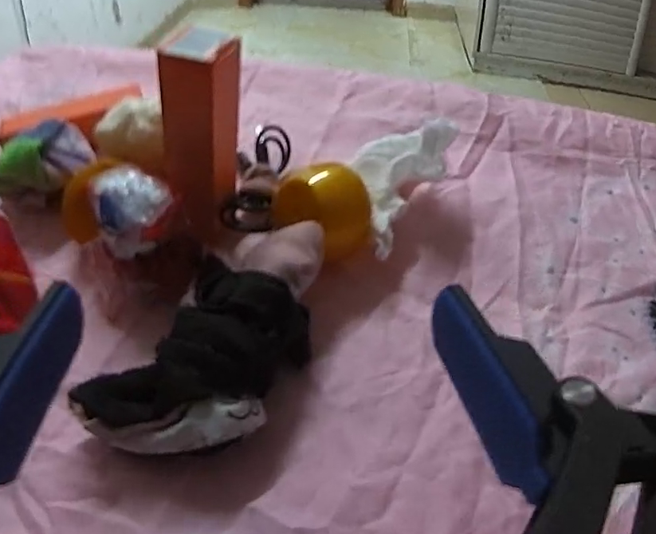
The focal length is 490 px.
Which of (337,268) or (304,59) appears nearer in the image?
(337,268)

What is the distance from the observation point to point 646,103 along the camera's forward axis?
1822 millimetres

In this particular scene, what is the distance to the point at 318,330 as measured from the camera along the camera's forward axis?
0.625 ft

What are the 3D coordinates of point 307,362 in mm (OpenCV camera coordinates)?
(-7, 35, 178)

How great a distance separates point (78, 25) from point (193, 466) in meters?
1.81

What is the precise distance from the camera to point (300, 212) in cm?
19.2

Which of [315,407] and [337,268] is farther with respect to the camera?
[337,268]

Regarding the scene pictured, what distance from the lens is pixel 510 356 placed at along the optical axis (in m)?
0.09

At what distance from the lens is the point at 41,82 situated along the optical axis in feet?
1.02

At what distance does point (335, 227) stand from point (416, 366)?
62mm

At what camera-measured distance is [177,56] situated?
15.1 centimetres

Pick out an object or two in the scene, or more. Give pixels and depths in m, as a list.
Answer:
- white tissue (404, 158): 0.211 m
- black-and-white sock (225, 357): 0.141 m

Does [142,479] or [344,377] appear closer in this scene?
[142,479]

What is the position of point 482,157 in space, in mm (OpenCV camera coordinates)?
(87, -57, 258)

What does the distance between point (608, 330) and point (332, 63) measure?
1.97m

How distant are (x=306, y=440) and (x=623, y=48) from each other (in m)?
2.27

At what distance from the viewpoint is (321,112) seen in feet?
0.93

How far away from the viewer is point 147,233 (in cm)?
16.3
